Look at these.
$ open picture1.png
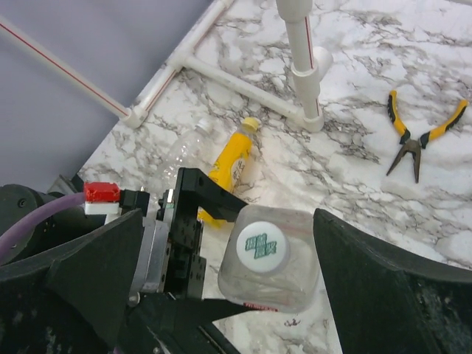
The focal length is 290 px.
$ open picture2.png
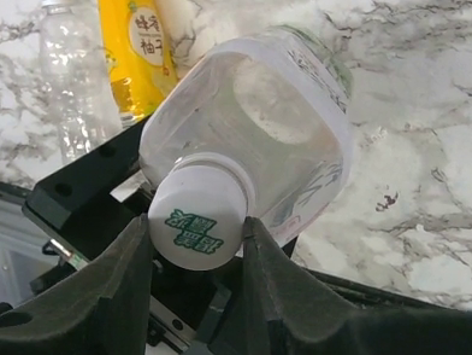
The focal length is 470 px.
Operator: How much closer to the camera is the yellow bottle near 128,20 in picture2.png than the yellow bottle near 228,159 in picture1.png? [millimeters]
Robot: 87 mm
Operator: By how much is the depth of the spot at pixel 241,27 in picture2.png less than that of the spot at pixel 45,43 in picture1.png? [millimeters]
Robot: 123 mm
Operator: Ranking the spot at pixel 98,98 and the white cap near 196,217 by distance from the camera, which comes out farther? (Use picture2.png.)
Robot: the spot at pixel 98,98
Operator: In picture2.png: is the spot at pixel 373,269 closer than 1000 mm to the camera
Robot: yes
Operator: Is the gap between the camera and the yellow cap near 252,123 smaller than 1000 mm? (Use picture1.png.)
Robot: yes
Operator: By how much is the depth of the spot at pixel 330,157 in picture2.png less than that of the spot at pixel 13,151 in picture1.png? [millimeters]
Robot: 410 mm
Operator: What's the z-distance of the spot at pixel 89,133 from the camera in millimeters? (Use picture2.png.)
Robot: 569 mm
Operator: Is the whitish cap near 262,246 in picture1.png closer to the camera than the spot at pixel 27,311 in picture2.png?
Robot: no
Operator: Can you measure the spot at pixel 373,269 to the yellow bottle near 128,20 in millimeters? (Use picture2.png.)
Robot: 318 mm
